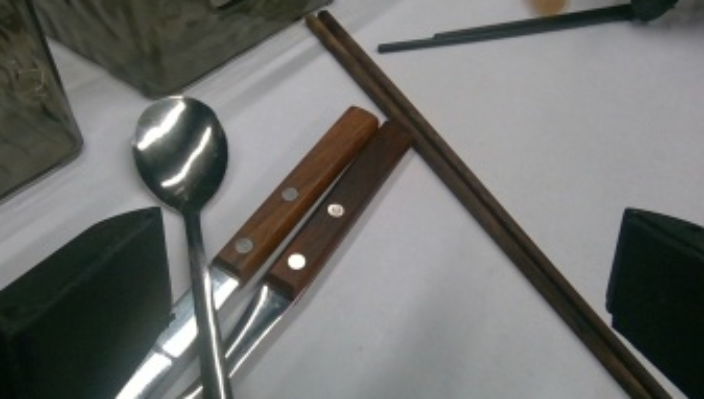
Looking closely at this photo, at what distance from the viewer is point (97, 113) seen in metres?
0.196

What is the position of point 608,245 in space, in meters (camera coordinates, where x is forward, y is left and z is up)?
(0.190, -0.107, -0.019)

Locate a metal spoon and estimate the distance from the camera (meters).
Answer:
[182, 157], 0.174 meters

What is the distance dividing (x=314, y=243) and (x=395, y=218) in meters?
0.040

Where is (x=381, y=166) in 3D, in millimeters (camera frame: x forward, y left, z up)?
(188, -12, 14)

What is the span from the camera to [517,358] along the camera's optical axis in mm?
152

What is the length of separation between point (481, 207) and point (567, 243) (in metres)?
0.038

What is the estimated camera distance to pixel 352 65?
23.9 centimetres

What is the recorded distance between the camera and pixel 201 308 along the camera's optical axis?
139mm

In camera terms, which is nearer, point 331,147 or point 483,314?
point 483,314

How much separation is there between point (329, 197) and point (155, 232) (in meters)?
0.098

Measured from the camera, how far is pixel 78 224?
0.160 m

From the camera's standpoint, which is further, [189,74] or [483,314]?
[189,74]

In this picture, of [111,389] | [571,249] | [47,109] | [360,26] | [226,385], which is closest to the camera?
[111,389]

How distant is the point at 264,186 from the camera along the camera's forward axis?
183 millimetres

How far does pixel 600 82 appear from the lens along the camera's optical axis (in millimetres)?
275

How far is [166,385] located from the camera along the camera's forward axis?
0.128m

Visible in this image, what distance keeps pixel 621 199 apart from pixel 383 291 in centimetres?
12.8
